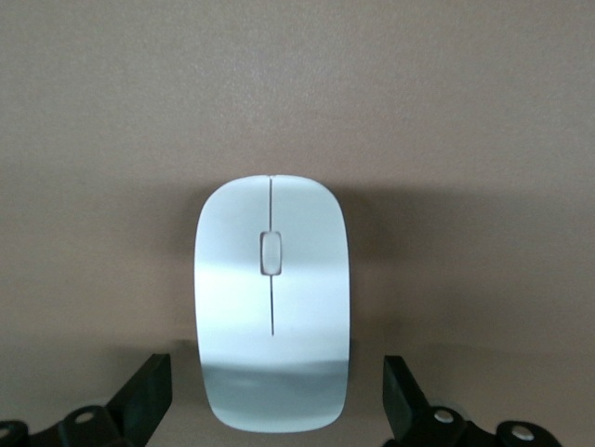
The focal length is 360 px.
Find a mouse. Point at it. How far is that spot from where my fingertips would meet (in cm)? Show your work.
Where the fingertips would meet: at (277, 364), depth ~ 16.4 cm
Mouse: at (271, 255), depth ~ 13.1 cm
Forward = object depth - fingertip depth = 13.1 - 16.4 = -3.3 cm
Right of the fingertips ~ 0.0 cm
Down from the fingertips ~ -5.2 cm
Straight-line distance = sqrt(forward**2 + right**2 + down**2) = sqrt((-3.3)**2 + 0.0**2 + (-5.2)**2) = 6.2 cm
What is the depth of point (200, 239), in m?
0.133
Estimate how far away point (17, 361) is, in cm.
16.1
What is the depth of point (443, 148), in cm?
14.1
